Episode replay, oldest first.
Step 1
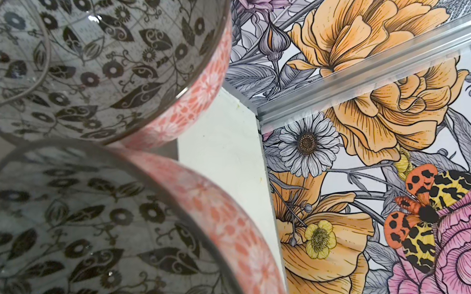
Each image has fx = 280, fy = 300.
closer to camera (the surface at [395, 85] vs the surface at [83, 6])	surface at [83, 6]
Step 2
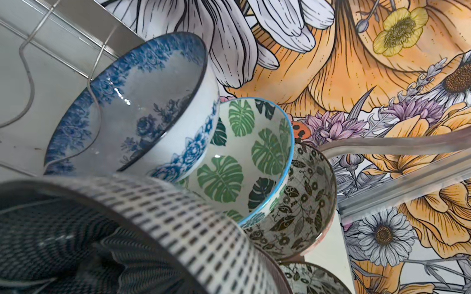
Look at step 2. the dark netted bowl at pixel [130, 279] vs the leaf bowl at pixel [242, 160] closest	dark netted bowl
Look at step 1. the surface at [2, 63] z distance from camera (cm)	15
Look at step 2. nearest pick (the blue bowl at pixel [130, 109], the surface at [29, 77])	surface at [29, 77]
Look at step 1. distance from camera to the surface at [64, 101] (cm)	16
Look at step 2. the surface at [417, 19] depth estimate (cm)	30
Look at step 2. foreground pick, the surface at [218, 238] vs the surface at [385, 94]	surface at [218, 238]
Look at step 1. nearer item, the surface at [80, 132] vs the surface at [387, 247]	surface at [80, 132]
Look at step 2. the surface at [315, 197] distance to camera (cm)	29
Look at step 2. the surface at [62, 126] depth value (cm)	21
